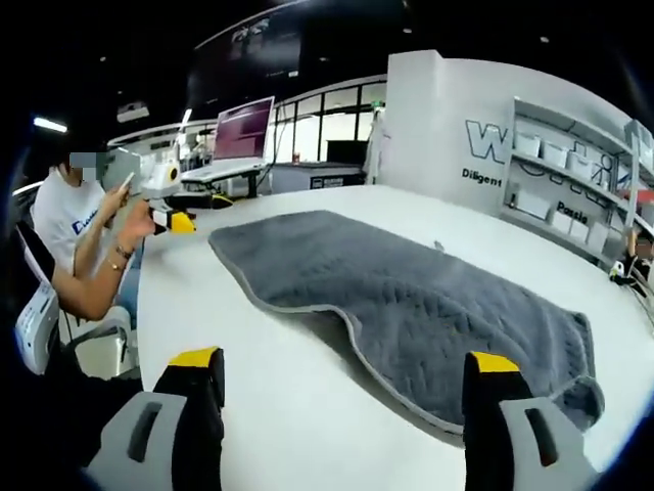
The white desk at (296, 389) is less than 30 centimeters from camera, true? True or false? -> True.
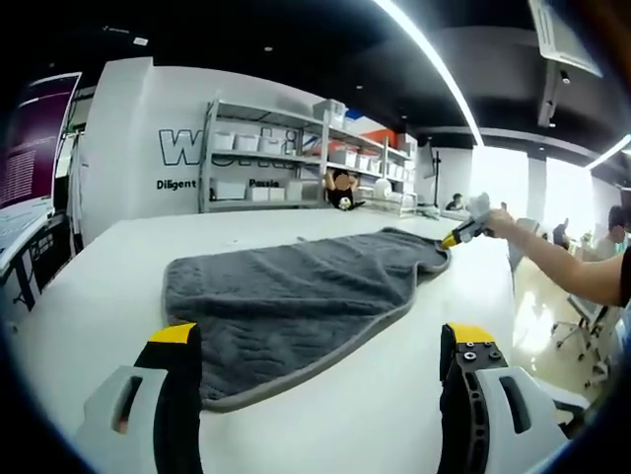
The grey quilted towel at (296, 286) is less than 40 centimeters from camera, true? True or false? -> True.
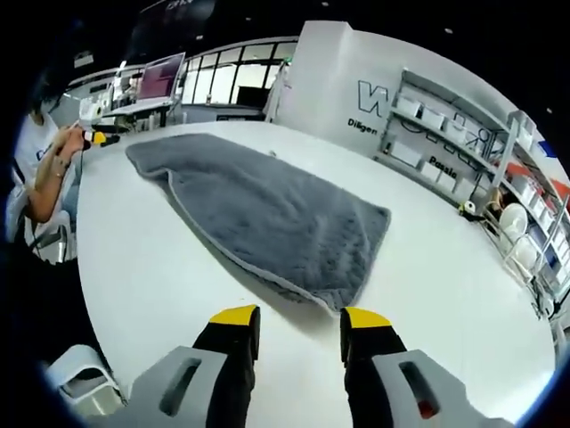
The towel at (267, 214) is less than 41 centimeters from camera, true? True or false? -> True.
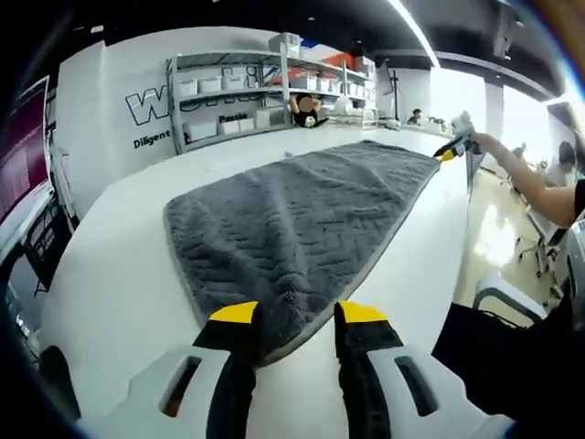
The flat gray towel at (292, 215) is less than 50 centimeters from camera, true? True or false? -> True.
